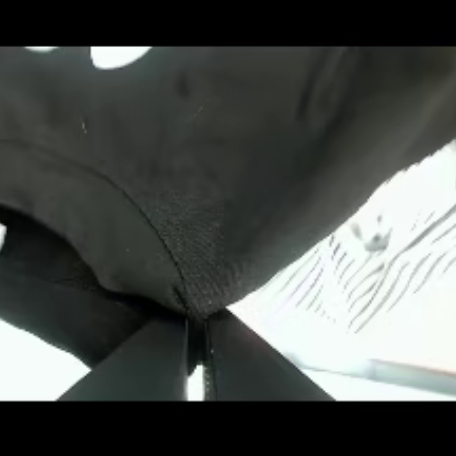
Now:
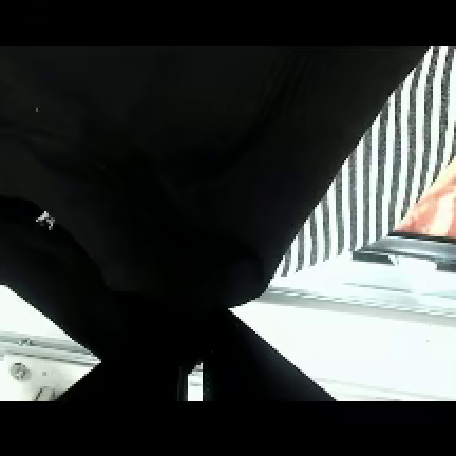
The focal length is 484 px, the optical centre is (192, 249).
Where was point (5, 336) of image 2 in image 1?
out of view
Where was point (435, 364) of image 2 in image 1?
out of view
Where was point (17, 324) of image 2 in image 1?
out of view
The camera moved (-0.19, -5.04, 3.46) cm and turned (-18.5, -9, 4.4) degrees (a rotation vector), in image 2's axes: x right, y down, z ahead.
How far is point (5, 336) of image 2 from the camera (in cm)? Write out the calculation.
In image 1: out of view, so can't triangulate
Estimated depth ≈ 46.5 cm
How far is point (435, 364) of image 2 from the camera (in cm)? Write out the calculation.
In image 1: out of view, so can't triangulate
Estimated depth ≈ 39.8 cm
